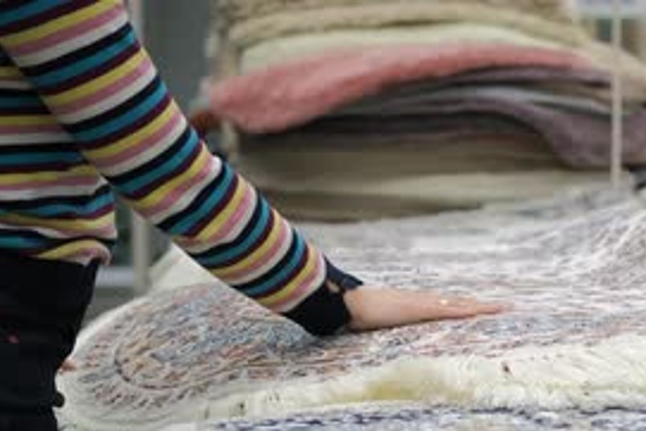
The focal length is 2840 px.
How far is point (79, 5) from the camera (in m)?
2.84
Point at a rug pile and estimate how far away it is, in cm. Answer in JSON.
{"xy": [561, 327], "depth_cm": 316.9}
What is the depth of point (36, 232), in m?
2.90
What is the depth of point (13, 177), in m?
2.89
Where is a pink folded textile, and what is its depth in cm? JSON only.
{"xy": [358, 77], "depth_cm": 450.7}
